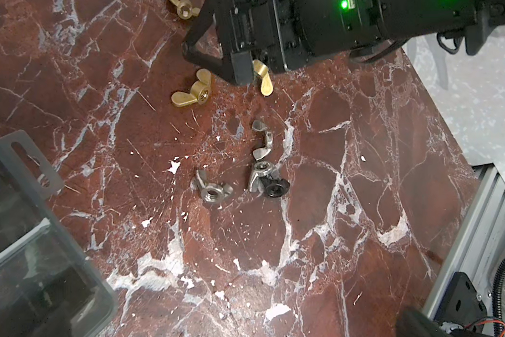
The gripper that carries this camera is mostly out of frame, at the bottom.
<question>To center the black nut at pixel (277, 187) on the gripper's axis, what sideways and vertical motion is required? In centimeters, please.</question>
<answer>right: 4.3 cm, down: 9.4 cm</answer>
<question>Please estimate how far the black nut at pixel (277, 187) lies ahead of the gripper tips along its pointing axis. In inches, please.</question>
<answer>about 8.1 in</answer>
